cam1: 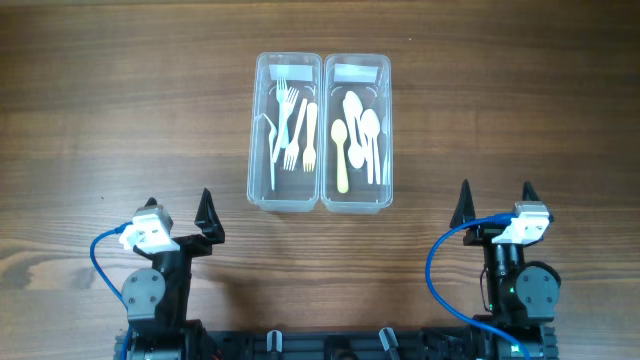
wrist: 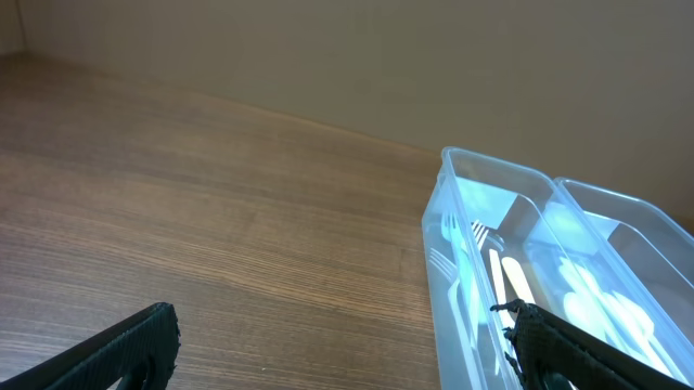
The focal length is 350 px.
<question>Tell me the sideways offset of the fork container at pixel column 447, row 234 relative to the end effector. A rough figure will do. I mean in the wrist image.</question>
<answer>right 9 centimetres</answer>
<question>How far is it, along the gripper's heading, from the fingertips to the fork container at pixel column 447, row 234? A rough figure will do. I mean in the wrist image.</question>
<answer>approximately 21 centimetres</answer>
